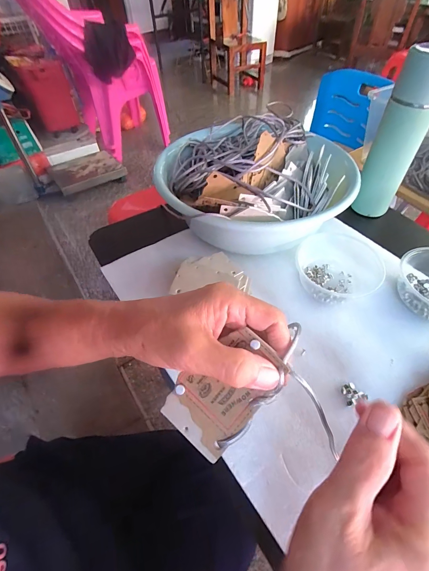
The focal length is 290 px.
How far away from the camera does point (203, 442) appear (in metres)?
0.198

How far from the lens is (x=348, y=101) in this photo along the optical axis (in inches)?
38.30

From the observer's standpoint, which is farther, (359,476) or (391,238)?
(391,238)

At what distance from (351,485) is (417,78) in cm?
47.1

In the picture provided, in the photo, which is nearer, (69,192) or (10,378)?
(10,378)

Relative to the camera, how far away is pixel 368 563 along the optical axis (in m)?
0.134

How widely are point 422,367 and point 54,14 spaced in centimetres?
219.5

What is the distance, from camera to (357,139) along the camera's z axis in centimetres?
98.7

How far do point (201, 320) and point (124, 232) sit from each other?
36.9 cm

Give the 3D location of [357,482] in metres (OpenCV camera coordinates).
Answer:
(0.075, 0.102, 0.148)

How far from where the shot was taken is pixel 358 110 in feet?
3.144

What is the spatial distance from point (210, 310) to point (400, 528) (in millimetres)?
152

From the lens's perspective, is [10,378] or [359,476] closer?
[359,476]

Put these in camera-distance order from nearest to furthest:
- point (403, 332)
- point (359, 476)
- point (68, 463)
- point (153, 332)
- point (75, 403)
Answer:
point (359, 476) → point (153, 332) → point (403, 332) → point (68, 463) → point (75, 403)

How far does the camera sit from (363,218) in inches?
20.53

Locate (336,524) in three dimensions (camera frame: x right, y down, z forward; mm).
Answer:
(62, 120, 144)

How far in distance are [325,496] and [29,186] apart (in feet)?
7.157

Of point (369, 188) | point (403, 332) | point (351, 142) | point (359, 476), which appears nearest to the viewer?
point (359, 476)

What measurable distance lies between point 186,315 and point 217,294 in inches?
1.00

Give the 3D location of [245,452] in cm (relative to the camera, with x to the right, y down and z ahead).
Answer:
(3.1, 16.0, 27.8)

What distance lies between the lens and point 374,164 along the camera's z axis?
1.487ft

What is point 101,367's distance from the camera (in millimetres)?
1144

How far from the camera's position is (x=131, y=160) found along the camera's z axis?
6.920 ft
